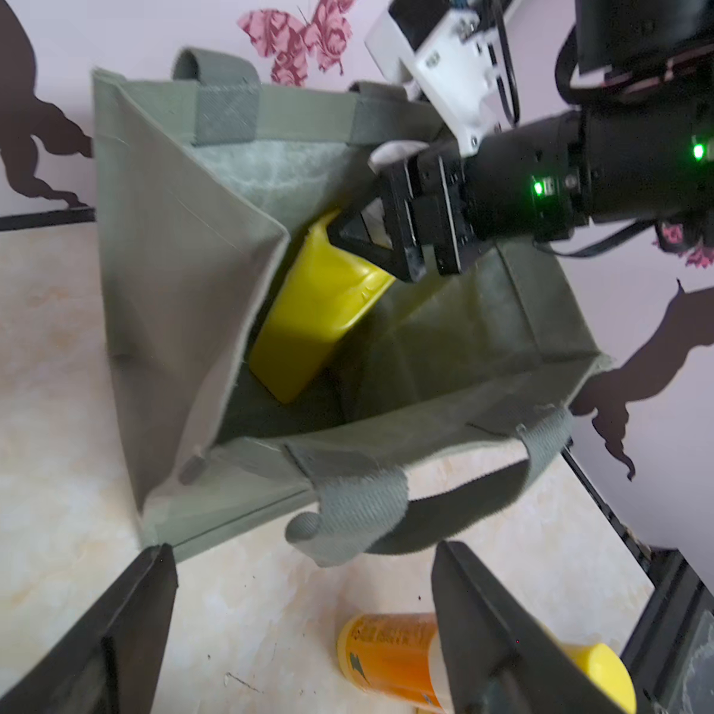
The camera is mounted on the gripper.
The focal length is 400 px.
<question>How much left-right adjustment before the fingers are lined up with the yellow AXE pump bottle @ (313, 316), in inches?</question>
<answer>right 0.4</answer>
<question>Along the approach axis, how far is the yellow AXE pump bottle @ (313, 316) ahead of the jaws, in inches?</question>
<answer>10.3</answer>
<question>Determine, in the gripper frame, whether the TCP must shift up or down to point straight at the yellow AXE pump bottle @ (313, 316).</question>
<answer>down</answer>
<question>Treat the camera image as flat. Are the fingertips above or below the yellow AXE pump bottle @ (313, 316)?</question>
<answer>below</answer>
